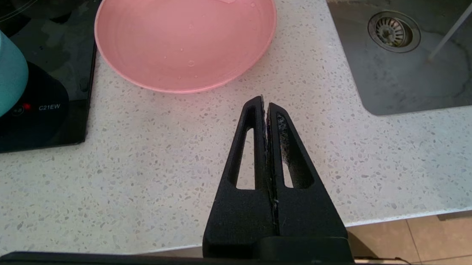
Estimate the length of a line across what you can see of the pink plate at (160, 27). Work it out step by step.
True size ≈ 20.3 cm
Opposite edges: (95, 27), (275, 27)
Size in the image = 275 − 95 = 180 px
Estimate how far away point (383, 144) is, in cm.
27.4
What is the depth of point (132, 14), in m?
0.343
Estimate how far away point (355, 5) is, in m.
0.636
